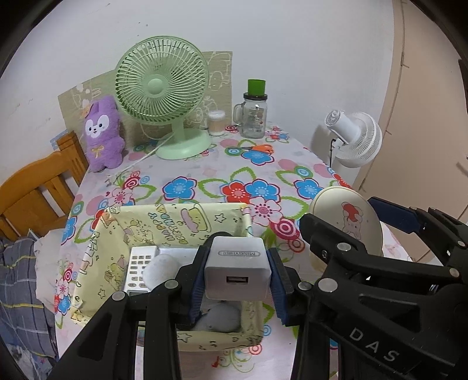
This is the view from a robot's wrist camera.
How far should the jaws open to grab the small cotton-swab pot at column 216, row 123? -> 6.2 cm.
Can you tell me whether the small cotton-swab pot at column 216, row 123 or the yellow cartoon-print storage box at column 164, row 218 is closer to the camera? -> The yellow cartoon-print storage box.
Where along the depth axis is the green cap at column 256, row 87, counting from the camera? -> 42.7 cm.
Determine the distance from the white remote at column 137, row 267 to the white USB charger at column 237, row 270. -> 19.5 cm.
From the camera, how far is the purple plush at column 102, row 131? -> 36.9 cm.
